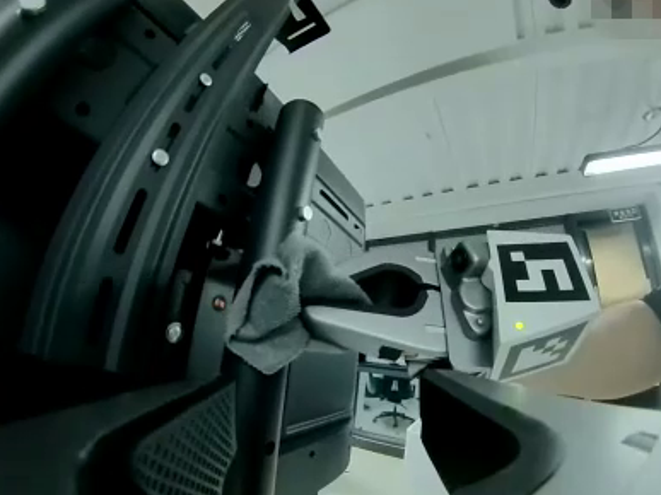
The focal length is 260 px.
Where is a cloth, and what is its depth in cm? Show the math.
Position in the image: (265, 330)
Edges: (233, 350), (333, 266)
Size in the image = √((333 - 233)² + (350 - 266)²) = 131 px
Actual size ≈ 8.8 cm
Depth = focal length · actual size / size in the image = 260 · 8.8 / 131 = 17.5 cm
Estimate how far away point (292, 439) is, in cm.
34.8
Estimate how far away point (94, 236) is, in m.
0.12
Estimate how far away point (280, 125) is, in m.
0.24
